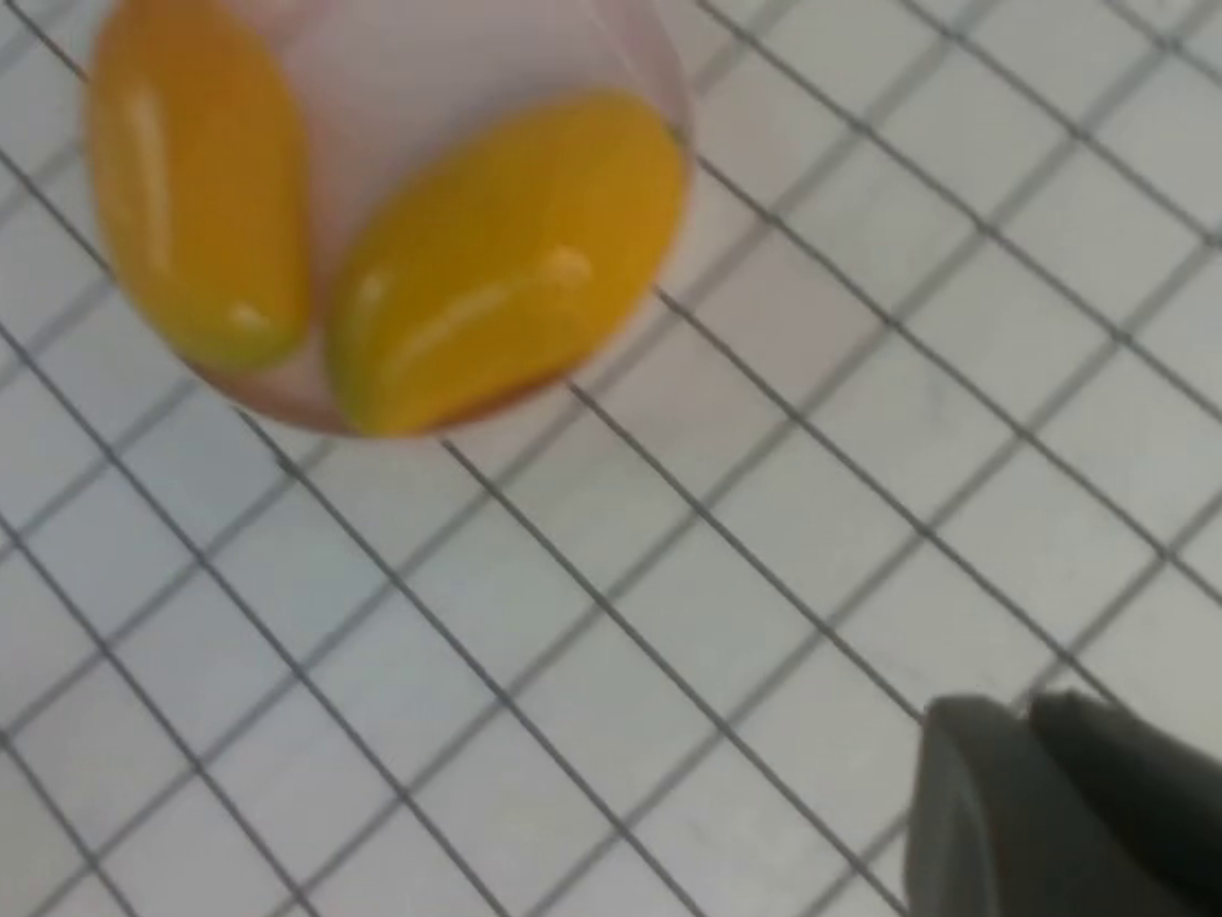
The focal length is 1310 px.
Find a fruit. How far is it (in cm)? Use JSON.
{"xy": [516, 251], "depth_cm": 36.0}
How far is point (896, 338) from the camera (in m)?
0.38
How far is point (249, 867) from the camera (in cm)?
36.6
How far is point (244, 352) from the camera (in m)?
0.38
